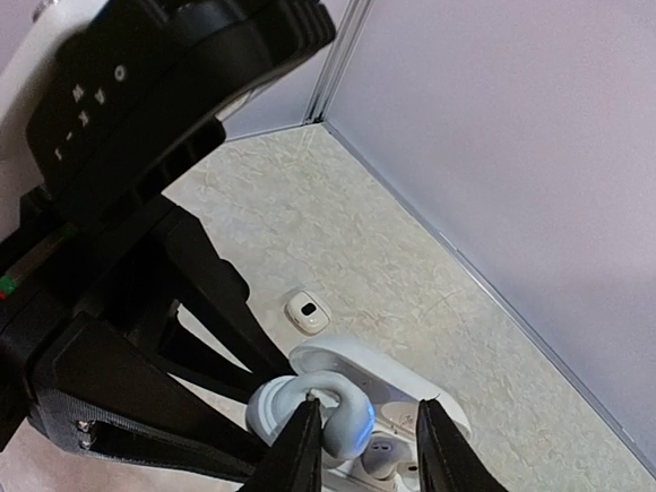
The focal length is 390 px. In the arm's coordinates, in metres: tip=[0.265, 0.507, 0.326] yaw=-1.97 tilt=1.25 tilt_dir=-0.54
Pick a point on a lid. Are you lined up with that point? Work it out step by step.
Lid: at (393, 387)
Where the gripper would land if it went straight down: (368, 417)
Offset right in the picture ~ 0.008 m
Offset up in the picture ~ 0.010 m
Picture right, in the arm's axes = (cos(yaw), sin(yaw)) = (cos(-1.97), sin(-1.97)) = (-0.389, -0.921)
Picture up, in the arm's axes = (-sin(yaw), cos(yaw)) = (0.921, -0.389)
Move = offset right * picture right + offset up * picture up = 0.008 * (-0.389, -0.921) + 0.010 * (0.921, -0.389) = (0.006, -0.011) m
Goal = tip + move = (0.265, 0.507) + (0.006, -0.011) = (0.271, 0.496) m
Length of the move = sqrt(0.006**2 + (-0.011)**2) = 0.013 m
Lined up (within 0.02 m)? 0.013 < 0.02, so yes
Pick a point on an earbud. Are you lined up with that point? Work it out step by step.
Earbud: at (275, 402)
Where the gripper would land if it went straight down: (368, 417)
Offset right in the picture ~ -0.023 m
Offset up in the picture ~ 0.004 m
Picture right, in the arm's axes = (cos(yaw), sin(yaw)) = (cos(-1.97), sin(-1.97)) = (-0.389, -0.921)
Picture up, in the arm's axes = (-sin(yaw), cos(yaw)) = (0.921, -0.389)
Move = offset right * picture right + offset up * picture up = -0.023 * (-0.389, -0.921) + 0.004 * (0.921, -0.389) = (0.013, 0.020) m
Goal = tip + move = (0.265, 0.507) + (0.013, 0.020) = (0.278, 0.527) m
Length of the move = sqrt(0.013**2 + 0.020**2) = 0.024 m
Lined up (within 0.02 m)? 0.024 >= 0.02, so no
